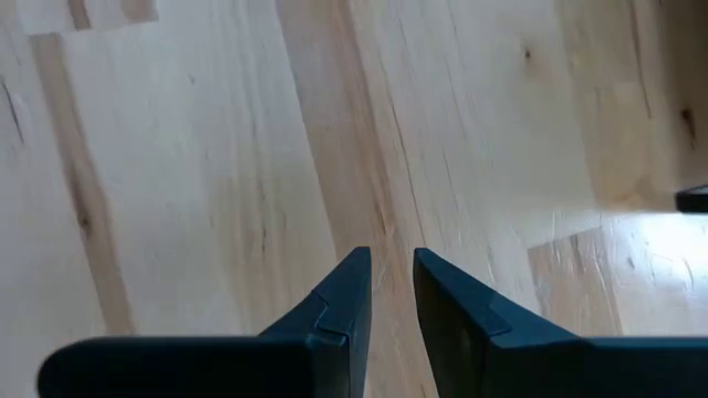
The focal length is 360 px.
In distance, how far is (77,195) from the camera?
12.6 centimetres

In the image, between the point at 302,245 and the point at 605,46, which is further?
the point at 605,46

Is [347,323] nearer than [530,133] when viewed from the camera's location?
Yes

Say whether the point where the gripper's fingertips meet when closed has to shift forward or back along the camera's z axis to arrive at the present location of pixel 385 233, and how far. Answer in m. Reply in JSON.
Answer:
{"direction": "forward", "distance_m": 0.043}

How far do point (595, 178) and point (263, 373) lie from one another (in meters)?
0.192

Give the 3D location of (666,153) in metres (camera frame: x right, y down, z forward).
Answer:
(0.161, -0.025, 0.188)

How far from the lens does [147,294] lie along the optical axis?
0.131m

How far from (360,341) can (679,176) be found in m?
0.211

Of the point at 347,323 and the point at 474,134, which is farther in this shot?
the point at 474,134

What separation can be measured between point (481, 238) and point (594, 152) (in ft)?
0.248

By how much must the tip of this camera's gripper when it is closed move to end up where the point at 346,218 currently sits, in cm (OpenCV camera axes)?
(-1.7, -1.1, 3.9)

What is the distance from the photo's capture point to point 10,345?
122mm

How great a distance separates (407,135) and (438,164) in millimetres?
19

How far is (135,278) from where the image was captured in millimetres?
130

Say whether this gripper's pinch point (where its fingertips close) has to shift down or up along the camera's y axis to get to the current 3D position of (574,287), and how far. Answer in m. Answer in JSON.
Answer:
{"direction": "down", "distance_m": 0.024}

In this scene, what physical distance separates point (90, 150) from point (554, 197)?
196 millimetres

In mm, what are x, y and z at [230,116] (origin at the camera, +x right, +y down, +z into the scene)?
(-51, -32, 139)

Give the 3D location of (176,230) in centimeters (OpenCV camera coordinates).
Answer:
(-7.0, 1.1, 13.4)

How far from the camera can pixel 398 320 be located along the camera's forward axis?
6.03 inches

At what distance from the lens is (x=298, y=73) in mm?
145

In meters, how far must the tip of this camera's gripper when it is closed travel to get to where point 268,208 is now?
0.059

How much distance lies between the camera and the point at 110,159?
12.9cm

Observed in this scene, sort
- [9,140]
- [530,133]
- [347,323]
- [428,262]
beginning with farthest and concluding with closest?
[530,133] → [9,140] → [428,262] → [347,323]

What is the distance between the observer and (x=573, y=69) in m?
0.175

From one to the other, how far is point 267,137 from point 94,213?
0.067m

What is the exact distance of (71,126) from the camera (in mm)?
126

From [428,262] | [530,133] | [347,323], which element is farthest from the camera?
[530,133]
